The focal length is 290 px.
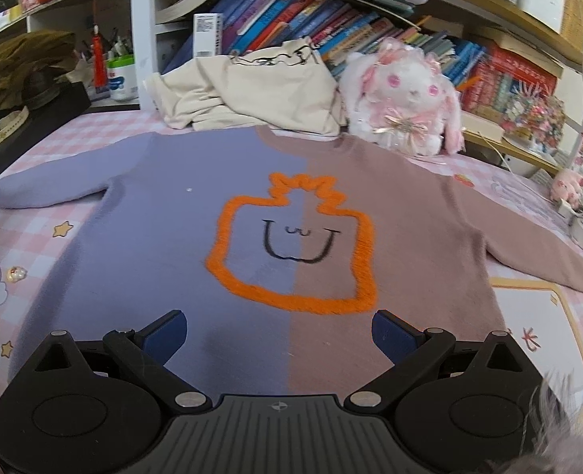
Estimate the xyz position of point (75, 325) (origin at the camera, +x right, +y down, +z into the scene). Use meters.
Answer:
(-0.154, 0.063, 0.164)

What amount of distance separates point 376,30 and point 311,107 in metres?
0.227

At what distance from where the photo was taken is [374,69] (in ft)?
1.224

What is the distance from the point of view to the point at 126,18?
541 millimetres

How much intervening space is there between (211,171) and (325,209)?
5.26 inches

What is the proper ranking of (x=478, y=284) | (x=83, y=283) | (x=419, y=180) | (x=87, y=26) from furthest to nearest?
1. (x=87, y=26)
2. (x=419, y=180)
3. (x=478, y=284)
4. (x=83, y=283)

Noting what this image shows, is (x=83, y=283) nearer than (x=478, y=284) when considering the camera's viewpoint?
Yes

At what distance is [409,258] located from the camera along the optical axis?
0.249 metres

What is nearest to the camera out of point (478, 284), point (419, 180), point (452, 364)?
point (452, 364)

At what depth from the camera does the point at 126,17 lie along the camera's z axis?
1.773 ft

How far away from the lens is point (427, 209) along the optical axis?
31.0cm

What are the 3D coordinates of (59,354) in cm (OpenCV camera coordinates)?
(-6.9, 3.5, 6.4)

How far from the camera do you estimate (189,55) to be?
0.477m

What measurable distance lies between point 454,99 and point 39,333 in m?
0.569

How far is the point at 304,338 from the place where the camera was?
0.185 m

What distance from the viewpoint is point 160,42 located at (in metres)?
0.474

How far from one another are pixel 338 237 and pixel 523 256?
0.241 meters

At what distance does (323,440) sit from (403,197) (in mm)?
314

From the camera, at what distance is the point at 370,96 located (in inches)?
15.48

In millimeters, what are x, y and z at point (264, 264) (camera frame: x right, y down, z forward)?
(-21, 21, 229)

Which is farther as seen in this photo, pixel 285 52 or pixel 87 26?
pixel 87 26

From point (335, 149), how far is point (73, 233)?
0.335 m
